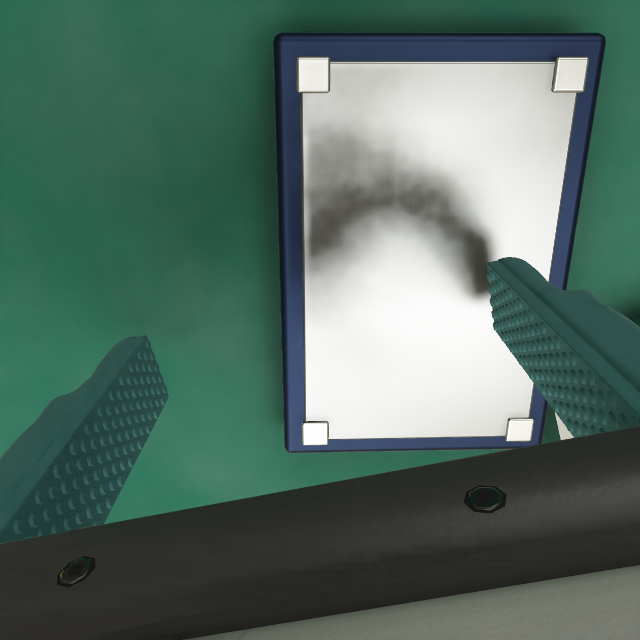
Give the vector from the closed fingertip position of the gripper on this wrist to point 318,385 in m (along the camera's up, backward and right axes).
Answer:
(-0.020, -0.021, -0.001)

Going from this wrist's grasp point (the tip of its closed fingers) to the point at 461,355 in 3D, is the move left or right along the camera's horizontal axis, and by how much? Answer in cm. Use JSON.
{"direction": "right", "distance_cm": 5.1}

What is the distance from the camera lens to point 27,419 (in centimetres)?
23.3

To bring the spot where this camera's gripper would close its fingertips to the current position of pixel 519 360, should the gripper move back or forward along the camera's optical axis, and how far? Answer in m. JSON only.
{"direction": "back", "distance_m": 0.028}

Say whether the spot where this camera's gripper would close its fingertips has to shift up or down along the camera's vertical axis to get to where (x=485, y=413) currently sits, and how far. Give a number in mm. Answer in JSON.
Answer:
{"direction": "down", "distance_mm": 31}

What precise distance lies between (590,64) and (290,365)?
0.136 meters

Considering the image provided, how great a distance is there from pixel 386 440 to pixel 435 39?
139mm

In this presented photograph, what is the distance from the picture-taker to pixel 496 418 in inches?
8.41

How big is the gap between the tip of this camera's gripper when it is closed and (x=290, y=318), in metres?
0.018

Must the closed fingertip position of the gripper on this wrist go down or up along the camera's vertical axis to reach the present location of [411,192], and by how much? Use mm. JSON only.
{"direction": "up", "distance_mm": 45}

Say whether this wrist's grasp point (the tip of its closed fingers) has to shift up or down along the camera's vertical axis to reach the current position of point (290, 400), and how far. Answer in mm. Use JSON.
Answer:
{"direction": "down", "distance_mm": 26}

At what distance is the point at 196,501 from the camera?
9.83 inches

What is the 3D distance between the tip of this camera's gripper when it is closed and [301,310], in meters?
0.016

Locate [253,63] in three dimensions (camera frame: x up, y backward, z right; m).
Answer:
(0.085, -0.188, -0.022)

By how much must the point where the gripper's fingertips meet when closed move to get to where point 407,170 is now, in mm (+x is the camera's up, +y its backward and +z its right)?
(51, 5, 28)

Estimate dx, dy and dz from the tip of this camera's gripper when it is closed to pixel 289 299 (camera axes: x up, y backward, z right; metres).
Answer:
(0.011, -0.011, -0.011)

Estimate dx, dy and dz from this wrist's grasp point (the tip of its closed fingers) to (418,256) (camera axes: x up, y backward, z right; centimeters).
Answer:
(2.5, -0.5, 3.3)

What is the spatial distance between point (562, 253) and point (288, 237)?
93mm

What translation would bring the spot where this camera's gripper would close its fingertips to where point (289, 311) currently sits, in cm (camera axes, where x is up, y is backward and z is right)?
(0.7, -1.2, -1.1)

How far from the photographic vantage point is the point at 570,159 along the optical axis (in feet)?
0.599
